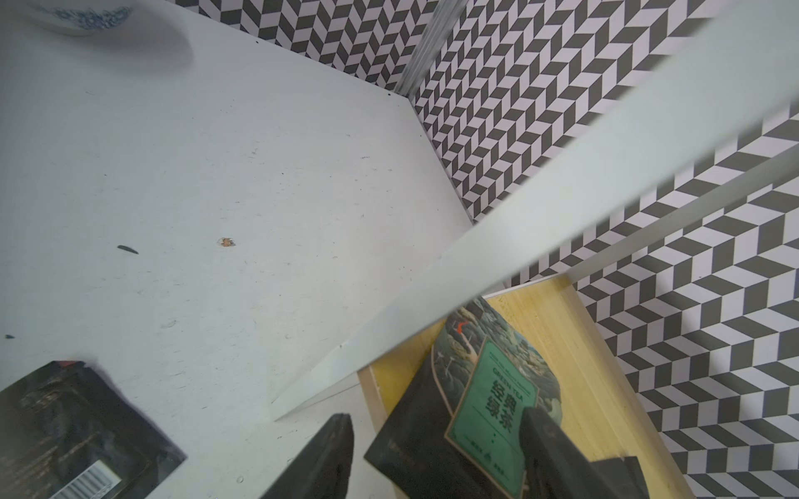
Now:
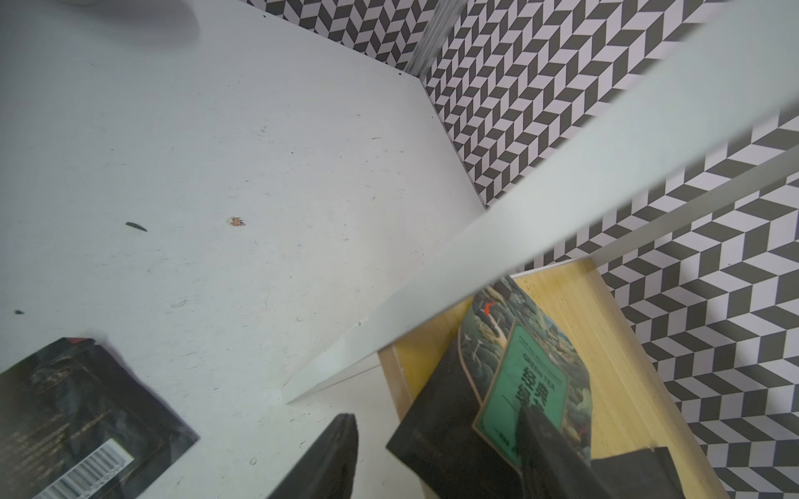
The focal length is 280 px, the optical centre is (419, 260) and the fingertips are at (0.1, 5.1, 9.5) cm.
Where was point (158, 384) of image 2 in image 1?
[147, 404]
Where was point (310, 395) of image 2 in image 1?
[298, 412]
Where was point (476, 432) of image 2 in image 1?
[448, 441]
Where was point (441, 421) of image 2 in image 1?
[415, 432]
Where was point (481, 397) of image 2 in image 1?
[452, 409]
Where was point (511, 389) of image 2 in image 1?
[481, 401]
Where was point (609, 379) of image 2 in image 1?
[580, 390]
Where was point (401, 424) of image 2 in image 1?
[377, 436]
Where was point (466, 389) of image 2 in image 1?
[438, 402]
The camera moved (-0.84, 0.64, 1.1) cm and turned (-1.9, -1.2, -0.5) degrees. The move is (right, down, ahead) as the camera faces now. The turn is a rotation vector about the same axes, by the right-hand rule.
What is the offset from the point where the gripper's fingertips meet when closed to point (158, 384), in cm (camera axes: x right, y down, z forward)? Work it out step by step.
In image 1: (147, 404)
Lens distortion: small
Corrected for the turn = (147, 404) rotated by (1.9, 1.2, 0.5) degrees = (161, 388)
Shift in y = 388 - 384 = 4 px, too small to triangulate
Estimated depth: about 17.5 cm
Right of the camera: about -16.5 cm
Down from the camera: about 7.2 cm
Offset = (right, down, depth) - fingertips = (-16.5, 7.2, 17.5) - (0.1, 5.1, 9.5) = (-16.6, 2.1, 8.0) cm
Between the fingers? no
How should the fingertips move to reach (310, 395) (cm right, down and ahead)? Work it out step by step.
In image 1: (298, 412)
Lens distortion: small
Corrected for the turn = (298, 412) rotated by (1.9, 1.2, 0.5) degrees = (306, 398)
Shift in x = 306 - 310 = -4 px, too small to triangulate
Estimated depth: about 22.1 cm
Right of the camera: about -8.7 cm
Down from the camera: about 10.0 cm
Offset = (right, down, depth) - fingertips = (-8.7, 10.0, 22.1) - (0.1, 5.1, 9.5) = (-8.8, 4.9, 12.6) cm
Between the fingers? no
